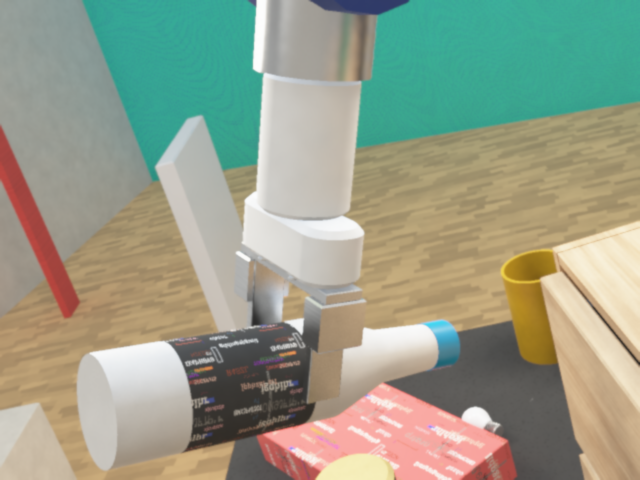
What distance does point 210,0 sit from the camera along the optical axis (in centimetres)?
438.6

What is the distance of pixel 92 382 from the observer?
482 millimetres

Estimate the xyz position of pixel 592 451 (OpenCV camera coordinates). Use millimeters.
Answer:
(138, 107, 476)

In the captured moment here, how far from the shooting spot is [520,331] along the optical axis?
0.992 metres

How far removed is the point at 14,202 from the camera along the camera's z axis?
3.470m

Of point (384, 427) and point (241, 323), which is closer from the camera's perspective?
point (384, 427)

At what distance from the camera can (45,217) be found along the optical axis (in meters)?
4.187

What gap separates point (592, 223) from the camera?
122.32 inches

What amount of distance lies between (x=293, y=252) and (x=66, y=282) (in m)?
3.349

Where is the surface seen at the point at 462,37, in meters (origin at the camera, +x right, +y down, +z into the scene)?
(0.620, -0.881, 4.088)

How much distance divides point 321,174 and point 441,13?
374.5 cm

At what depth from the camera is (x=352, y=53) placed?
465 millimetres

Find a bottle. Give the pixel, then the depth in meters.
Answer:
[232,386], 0.490 meters

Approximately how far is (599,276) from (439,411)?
0.482 meters

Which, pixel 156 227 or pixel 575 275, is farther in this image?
pixel 156 227

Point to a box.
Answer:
[394, 438]

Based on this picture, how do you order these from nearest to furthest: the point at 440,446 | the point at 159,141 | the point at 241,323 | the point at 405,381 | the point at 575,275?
the point at 575,275 < the point at 440,446 < the point at 405,381 < the point at 241,323 < the point at 159,141

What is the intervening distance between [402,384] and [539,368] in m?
0.150

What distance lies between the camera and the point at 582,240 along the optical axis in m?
0.476
